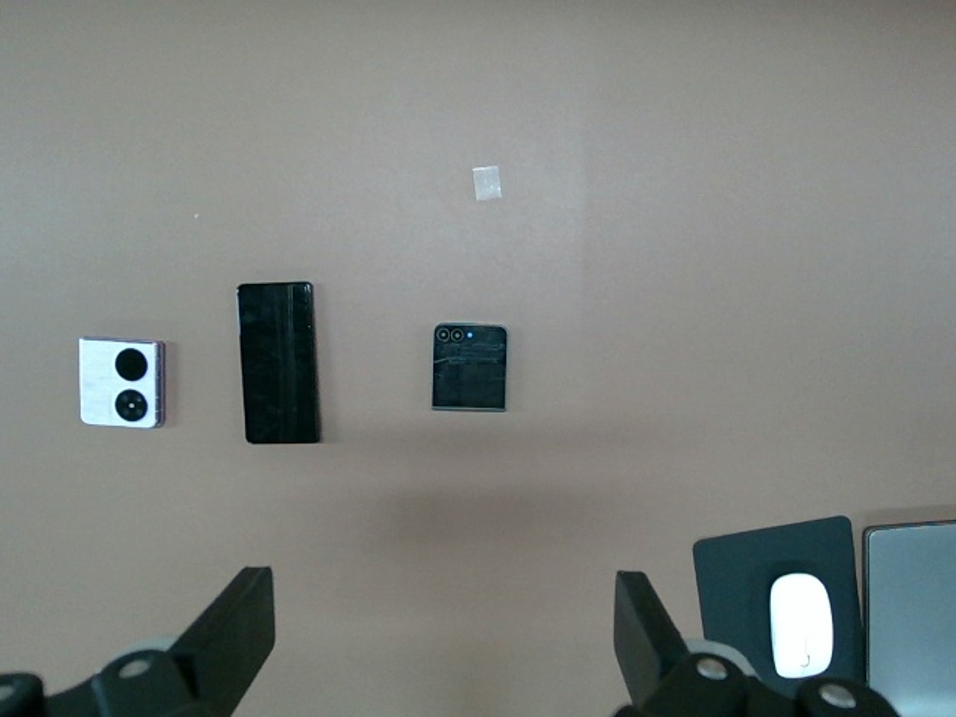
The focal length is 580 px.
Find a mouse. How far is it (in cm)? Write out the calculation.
Pixel: (801, 616)
Opposite edges: (772, 626), (833, 623)
Size in pixels = sqrt((833 - 772)**2 + (626 - 623)**2) = 61 px
Actual size ~ 6.1 cm
Distance from the camera = focal length * actual size / size in pixels = 580 * 6.1 / 61 = 58.0 cm
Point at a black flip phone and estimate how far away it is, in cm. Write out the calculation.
Pixel: (277, 314)
Opposite edges: (274, 284), (282, 442)
Size in pixels = sqrt((282 - 274)**2 + (442 - 284)**2) = 158 px
Actual size ~ 15.5 cm
Distance from the camera = focal length * actual size / size in pixels = 580 * 15.5 / 158 = 56.9 cm
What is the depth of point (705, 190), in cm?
54.5
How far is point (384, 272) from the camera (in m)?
0.56
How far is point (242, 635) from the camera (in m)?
0.13
